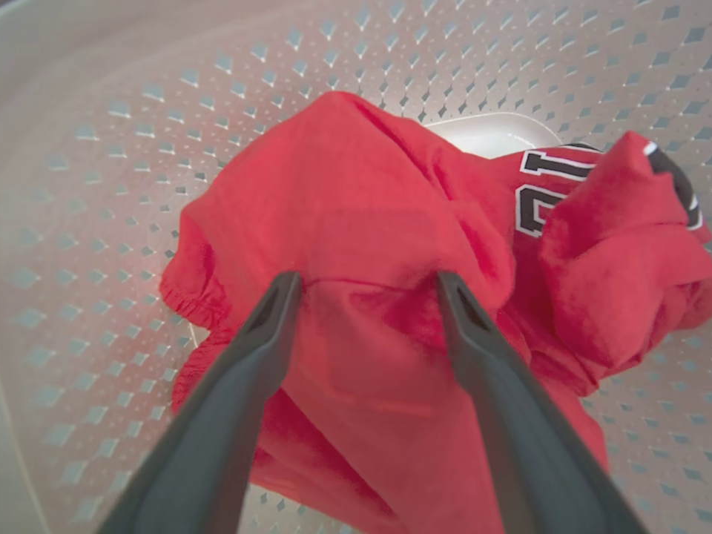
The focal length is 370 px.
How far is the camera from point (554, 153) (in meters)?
0.17

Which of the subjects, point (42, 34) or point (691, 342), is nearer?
point (42, 34)

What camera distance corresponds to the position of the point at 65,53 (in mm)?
93

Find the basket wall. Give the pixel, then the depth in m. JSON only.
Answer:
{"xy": [93, 185], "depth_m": 0.132}

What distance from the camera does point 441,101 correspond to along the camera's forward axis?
0.18m

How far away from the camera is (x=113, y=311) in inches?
6.08

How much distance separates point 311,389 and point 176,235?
0.382ft

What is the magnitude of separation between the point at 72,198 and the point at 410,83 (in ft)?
0.46

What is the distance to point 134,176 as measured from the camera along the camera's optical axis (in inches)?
5.71

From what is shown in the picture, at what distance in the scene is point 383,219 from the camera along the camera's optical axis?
111 mm

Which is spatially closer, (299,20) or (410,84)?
(299,20)

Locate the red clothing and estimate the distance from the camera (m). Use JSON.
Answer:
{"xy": [367, 193], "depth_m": 0.113}

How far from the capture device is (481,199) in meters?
0.14

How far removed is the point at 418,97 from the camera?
0.17 meters

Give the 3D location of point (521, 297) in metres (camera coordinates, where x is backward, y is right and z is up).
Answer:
(-0.138, 0.065, -0.012)

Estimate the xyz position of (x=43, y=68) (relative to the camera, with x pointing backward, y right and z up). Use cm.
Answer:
(-9.3, -8.0, 5.1)

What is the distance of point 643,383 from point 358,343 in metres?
0.17

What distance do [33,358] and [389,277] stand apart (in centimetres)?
11.5

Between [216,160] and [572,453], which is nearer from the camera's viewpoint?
[572,453]
